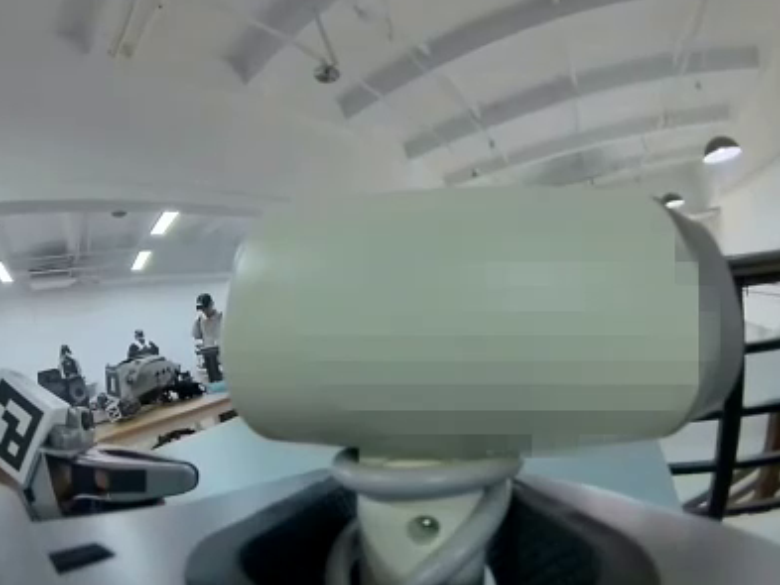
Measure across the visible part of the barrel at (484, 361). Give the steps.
Actual size ≈ 6.4 cm
Edges: (484, 189), (484, 457)
Size in pixels = 457 - 189 = 268 px
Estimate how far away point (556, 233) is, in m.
0.061
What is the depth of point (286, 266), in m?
0.062
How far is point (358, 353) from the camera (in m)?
0.061
